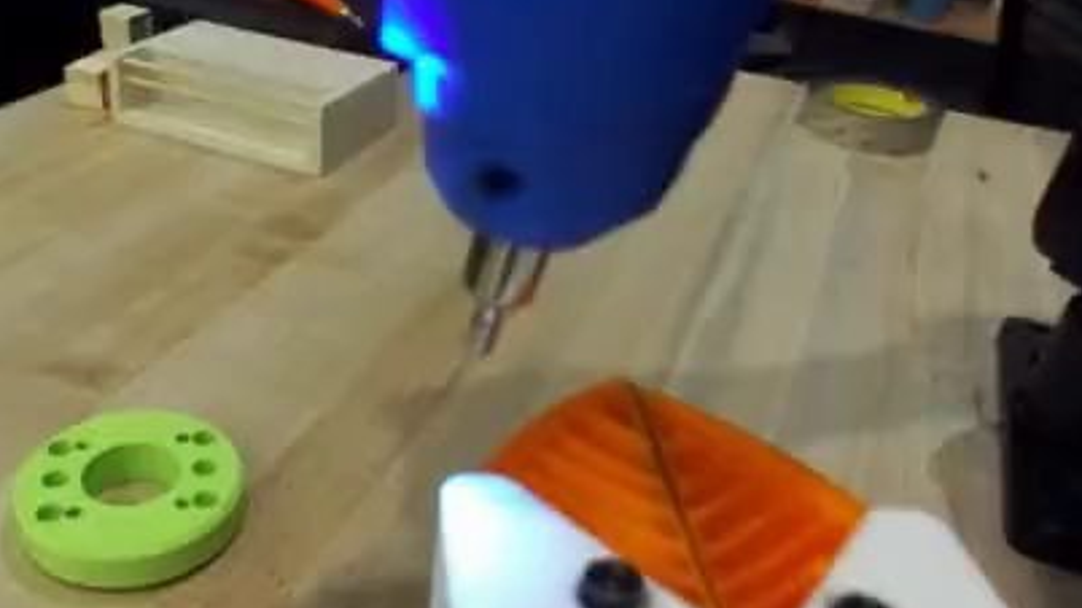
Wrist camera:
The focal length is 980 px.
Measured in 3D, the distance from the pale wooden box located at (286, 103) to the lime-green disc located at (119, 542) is 15.9 in.
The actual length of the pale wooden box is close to 8.3 in.
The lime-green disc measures 3.4 in across.
